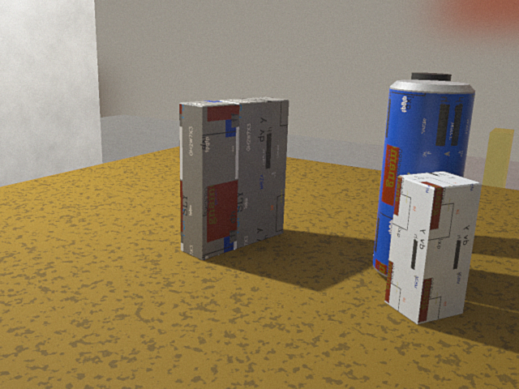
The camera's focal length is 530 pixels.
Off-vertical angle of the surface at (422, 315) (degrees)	0
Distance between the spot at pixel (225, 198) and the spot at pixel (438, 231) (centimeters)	15.9
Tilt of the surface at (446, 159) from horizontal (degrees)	90
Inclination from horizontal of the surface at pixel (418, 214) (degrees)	90
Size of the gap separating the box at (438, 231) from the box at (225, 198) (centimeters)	12.7
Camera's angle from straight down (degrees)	74
